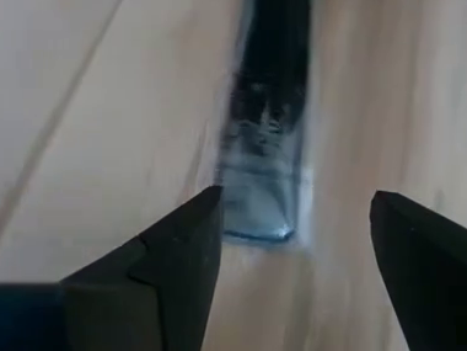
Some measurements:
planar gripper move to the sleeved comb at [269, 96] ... 0.7 centimetres left and 1.6 centimetres up
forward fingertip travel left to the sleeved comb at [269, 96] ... 5.1 centimetres
